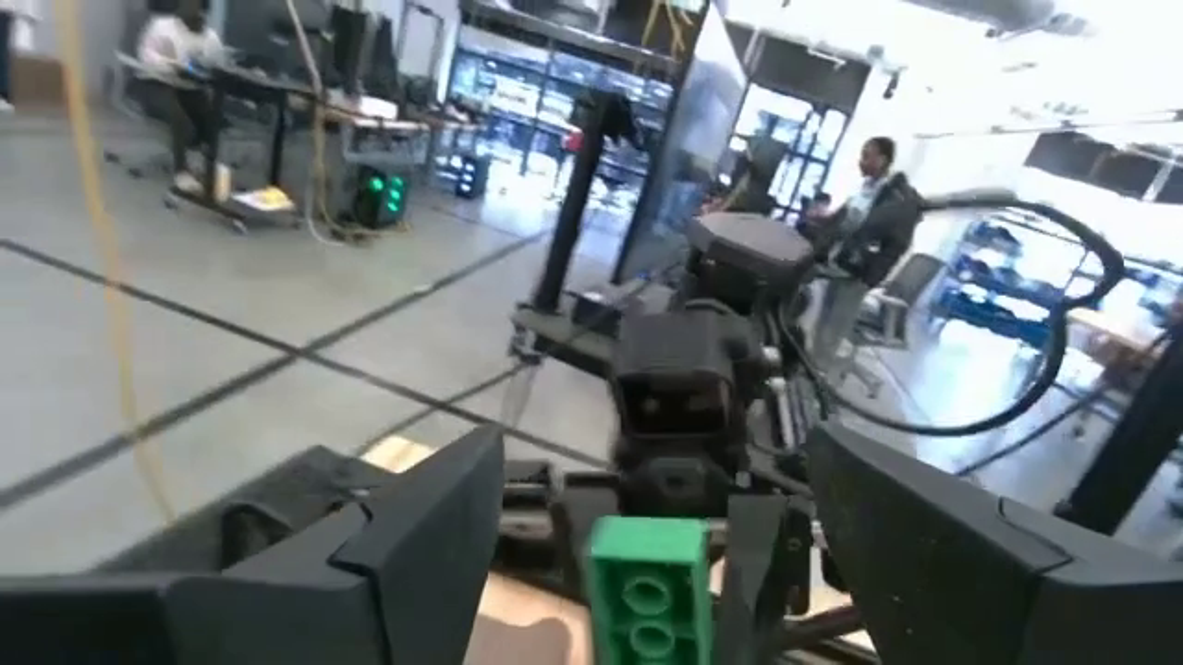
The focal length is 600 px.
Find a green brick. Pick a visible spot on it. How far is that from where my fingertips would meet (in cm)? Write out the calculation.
Where the fingertips would meet: at (651, 443), depth ≈ 11.0 cm
Green brick: at (647, 571), depth ≈ 17.6 cm
Forward = object depth − fingertip depth = 17.6 − 11.0 = 6.6 cm
Right of the fingertips ≈ 0.5 cm
Down from the fingertips ≈ 5.0 cm
Distance = √(forward² + right² + down²) = √(6.6² + 0.5² + 5.0²) = 8.3 cm
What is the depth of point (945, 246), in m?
4.798
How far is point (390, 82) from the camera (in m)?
4.823
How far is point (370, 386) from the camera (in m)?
2.570
